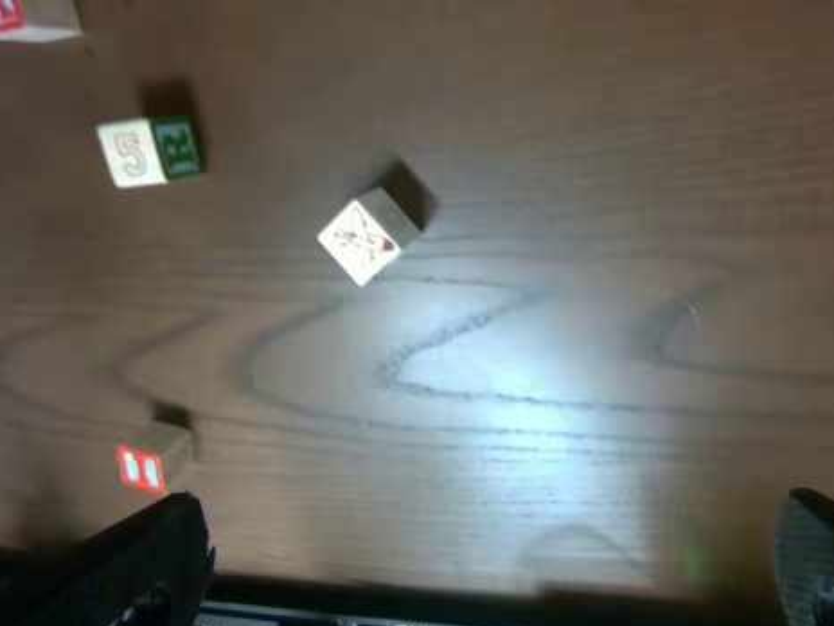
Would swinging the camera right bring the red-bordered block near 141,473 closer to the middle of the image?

no

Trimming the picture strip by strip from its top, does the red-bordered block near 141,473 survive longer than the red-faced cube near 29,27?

yes

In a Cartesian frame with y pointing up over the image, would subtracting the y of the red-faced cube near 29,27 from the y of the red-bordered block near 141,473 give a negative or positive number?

negative

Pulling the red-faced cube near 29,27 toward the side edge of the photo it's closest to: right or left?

left

